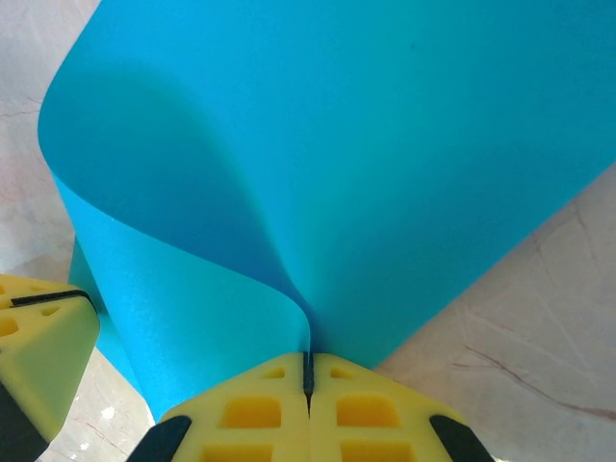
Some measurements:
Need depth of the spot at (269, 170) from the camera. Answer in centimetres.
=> 7.9 cm
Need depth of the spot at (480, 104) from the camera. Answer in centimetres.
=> 5.7 cm
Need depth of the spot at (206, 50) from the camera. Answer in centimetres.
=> 7.6 cm
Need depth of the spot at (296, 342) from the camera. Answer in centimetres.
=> 9.1 cm
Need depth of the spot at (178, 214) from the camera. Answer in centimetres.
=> 9.6 cm
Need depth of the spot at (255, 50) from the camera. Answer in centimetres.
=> 7.1 cm
